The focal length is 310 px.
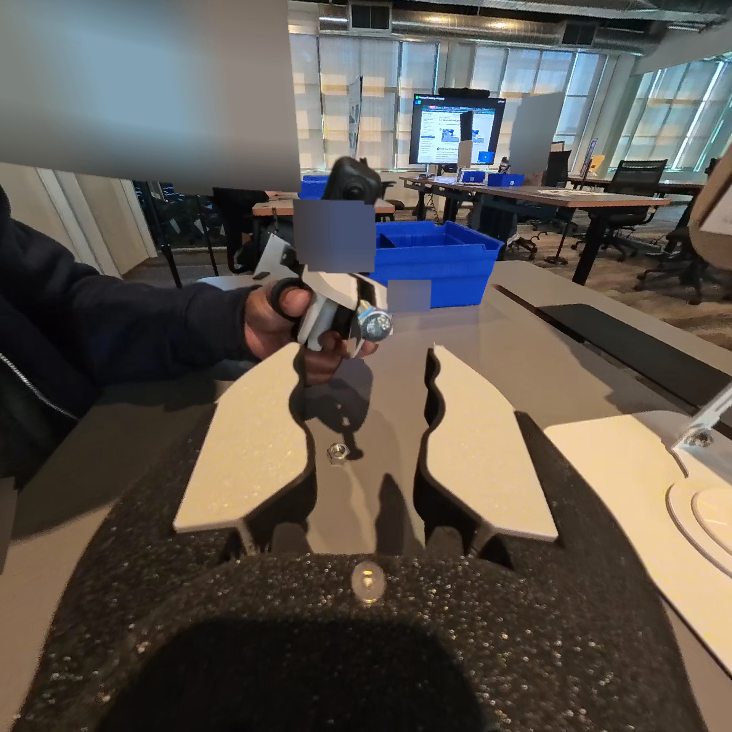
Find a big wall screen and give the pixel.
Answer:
[456, 130]

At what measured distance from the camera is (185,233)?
4.038m

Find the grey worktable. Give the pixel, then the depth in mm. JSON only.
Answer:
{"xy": [515, 356], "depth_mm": 391}

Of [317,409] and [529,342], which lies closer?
[317,409]

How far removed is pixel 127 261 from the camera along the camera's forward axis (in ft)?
10.266

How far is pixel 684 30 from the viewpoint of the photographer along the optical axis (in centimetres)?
497.4

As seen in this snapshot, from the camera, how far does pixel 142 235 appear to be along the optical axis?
3.458 metres

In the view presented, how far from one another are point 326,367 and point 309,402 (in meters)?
0.066

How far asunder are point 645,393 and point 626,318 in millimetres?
221

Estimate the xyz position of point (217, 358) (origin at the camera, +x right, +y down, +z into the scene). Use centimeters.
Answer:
(-16.2, -0.8, 33.4)

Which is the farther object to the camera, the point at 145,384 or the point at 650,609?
the point at 145,384

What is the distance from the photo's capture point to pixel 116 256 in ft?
9.717

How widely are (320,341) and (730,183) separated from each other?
1.087 feet

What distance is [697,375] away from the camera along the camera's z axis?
0.355 m

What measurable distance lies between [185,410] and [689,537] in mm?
407

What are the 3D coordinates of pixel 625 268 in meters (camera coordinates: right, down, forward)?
(2.804, -1.051, 3.315)

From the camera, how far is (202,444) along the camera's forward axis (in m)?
0.078

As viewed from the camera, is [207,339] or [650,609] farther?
[207,339]

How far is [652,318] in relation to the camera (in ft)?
1.592
